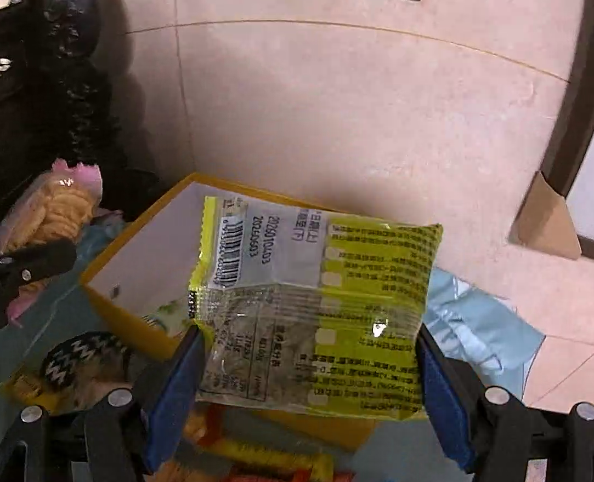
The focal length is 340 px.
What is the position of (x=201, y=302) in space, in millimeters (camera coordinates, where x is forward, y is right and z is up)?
(110, -33, -21)

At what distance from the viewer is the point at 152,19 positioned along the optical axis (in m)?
0.360

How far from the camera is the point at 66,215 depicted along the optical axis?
15.7 centimetres

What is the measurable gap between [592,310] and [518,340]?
0.678ft

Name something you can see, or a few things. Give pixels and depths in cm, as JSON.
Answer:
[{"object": "yellow-green snack packet", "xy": [320, 307], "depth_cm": 10.5}]

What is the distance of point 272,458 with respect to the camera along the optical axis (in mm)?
274

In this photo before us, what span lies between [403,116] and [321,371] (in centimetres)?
32.6

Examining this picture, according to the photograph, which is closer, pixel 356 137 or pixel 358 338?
pixel 358 338

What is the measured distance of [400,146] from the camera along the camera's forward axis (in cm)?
37.3

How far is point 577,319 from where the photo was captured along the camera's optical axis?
1.372 ft

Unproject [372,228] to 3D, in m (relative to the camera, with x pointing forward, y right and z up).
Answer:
(0.107, 0.024, 0.004)

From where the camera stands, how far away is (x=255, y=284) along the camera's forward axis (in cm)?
10.9

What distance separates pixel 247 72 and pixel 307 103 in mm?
86

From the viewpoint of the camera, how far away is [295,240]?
0.109 meters

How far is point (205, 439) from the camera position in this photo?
0.277 m

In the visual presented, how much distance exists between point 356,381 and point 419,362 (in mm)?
20

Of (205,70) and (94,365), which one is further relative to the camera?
(205,70)

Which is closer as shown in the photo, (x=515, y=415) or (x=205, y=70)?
(x=515, y=415)
